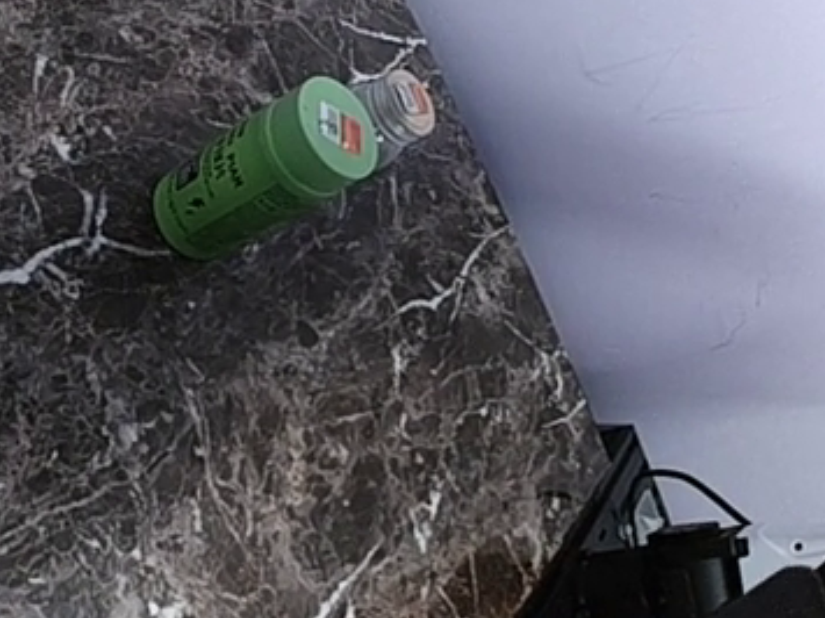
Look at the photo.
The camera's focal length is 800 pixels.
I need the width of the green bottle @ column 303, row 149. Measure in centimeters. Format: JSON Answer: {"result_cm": 4.7}
